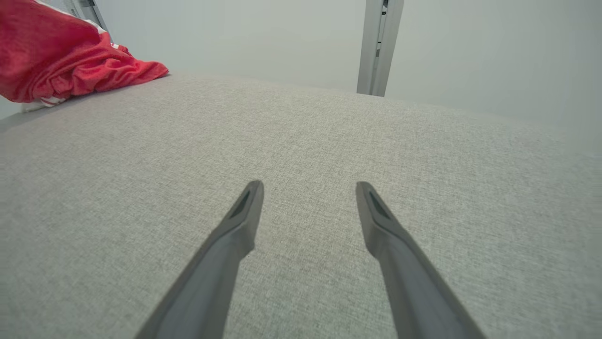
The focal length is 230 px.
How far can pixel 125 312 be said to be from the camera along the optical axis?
0.406ft

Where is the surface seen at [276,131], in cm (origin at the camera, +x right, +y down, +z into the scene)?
(-2.6, -3.8, 24.7)

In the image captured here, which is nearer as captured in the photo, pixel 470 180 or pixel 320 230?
pixel 320 230

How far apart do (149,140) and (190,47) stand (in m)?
0.674

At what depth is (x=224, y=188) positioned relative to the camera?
18.6cm

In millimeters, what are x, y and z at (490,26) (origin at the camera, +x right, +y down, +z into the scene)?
(381, -284, 448)

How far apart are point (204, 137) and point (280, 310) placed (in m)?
0.187

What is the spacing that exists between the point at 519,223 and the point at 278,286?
16.3cm

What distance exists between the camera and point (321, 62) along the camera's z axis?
62.9 cm

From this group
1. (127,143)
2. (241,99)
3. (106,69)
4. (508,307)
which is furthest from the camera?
(106,69)

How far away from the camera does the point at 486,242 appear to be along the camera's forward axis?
0.142m

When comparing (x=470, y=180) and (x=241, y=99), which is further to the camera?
(x=241, y=99)

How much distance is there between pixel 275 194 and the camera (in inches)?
7.02

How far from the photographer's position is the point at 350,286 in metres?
0.127

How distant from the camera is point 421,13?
1.581 feet

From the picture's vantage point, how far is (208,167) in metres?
0.207

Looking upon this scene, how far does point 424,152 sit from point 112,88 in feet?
1.564

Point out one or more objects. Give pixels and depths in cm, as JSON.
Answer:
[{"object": "post", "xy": [379, 47], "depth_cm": 55.5}, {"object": "garment", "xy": [61, 61], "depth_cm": 31.5}]
